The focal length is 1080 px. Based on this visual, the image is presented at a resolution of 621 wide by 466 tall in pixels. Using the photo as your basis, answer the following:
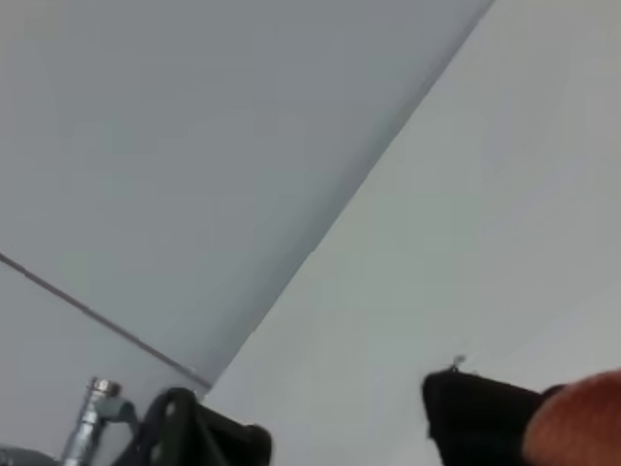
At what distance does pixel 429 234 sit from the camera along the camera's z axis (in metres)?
0.63

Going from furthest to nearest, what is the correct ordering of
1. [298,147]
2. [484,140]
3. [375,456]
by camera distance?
[298,147] → [484,140] → [375,456]

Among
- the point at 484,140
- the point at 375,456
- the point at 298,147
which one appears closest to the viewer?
the point at 375,456

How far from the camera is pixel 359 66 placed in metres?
0.74

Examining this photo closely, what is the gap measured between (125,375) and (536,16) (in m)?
0.36

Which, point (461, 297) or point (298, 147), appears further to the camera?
point (298, 147)

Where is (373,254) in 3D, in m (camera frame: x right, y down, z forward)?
(0.039, 0.013, 0.666)

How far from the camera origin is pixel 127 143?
68.7cm

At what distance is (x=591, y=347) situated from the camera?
49.2cm

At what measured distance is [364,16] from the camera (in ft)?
2.39

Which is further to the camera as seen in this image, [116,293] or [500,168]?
[116,293]

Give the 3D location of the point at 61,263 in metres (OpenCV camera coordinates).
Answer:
(-0.160, 0.020, 0.691)

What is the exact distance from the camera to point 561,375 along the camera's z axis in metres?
0.49

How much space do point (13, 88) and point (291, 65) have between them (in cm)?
18.2

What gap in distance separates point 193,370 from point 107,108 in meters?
0.19

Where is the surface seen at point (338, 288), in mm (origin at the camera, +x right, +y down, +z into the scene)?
(17, 35, 674)

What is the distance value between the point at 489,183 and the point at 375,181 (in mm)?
113

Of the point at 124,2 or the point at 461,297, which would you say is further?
the point at 124,2

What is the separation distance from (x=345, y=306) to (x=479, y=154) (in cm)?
12.1

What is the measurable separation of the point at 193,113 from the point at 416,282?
19.2 cm

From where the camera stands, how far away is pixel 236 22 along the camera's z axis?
69.4 centimetres

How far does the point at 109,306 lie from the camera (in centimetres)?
71.2

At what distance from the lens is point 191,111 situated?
0.70m
